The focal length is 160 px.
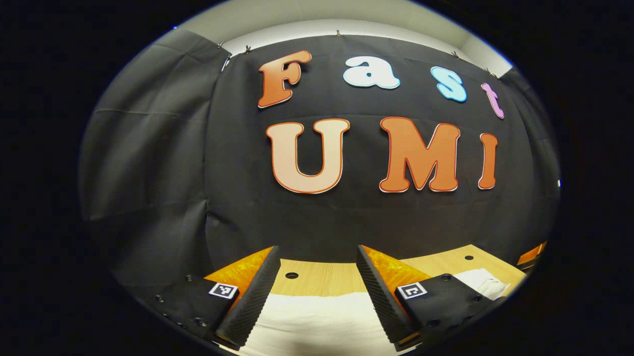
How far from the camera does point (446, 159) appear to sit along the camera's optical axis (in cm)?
50.7

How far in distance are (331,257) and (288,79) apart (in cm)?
92.5

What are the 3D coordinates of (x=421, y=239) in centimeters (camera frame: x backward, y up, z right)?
(-58.3, -31.6, 48.5)

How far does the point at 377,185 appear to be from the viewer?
0.583 meters

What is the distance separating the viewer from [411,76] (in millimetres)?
474

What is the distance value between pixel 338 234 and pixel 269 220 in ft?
1.019

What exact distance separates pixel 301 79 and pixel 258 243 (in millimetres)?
876

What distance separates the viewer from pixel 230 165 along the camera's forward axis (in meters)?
0.623

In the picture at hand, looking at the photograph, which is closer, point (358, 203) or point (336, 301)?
point (336, 301)

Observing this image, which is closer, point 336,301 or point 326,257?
point 336,301

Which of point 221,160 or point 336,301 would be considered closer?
point 336,301

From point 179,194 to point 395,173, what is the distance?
0.865m

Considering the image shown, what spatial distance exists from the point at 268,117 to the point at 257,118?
0.191 ft

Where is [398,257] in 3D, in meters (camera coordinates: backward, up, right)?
(-0.615, -0.427, 0.388)

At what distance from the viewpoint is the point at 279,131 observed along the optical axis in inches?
24.12

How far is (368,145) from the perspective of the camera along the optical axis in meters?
0.566

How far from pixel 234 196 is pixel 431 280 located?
2.369 ft

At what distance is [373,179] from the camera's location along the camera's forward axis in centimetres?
58.3

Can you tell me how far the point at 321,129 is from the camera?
585 mm

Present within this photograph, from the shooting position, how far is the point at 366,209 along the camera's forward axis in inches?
23.81

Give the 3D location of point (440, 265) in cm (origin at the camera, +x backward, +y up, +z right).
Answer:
(-46.4, -44.6, 56.0)
